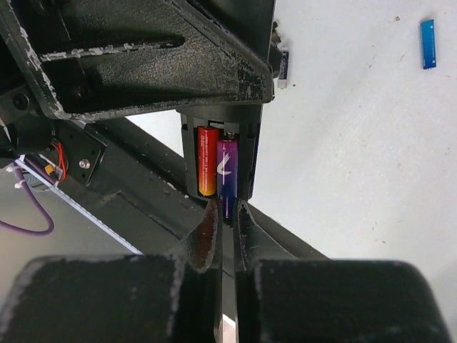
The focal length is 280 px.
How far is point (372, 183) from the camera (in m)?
0.311
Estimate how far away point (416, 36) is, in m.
0.267
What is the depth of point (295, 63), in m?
0.301
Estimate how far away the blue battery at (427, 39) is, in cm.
25.1
